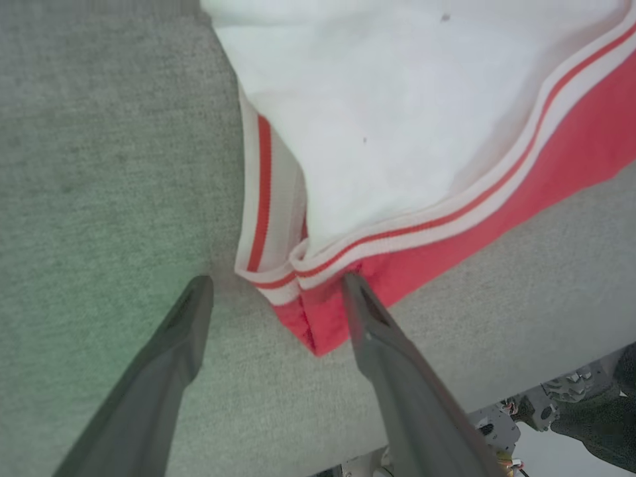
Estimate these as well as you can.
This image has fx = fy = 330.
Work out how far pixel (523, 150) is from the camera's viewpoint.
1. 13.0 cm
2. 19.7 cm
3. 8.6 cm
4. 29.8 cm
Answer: 1
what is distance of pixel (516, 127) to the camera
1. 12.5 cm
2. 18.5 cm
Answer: 1
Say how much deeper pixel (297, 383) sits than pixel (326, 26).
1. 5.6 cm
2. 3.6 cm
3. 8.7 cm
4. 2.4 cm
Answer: 1
